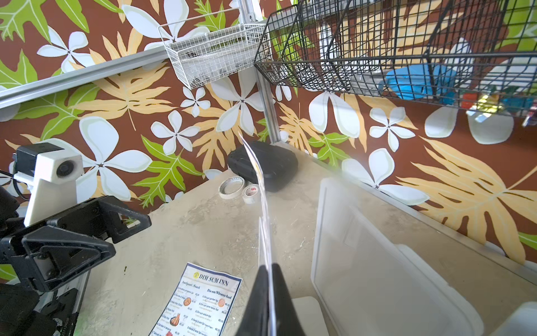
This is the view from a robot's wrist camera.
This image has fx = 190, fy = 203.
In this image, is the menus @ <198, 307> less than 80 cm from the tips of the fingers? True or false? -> true
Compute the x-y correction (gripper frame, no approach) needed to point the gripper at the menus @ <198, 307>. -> 13.7 cm left / 30.5 cm down
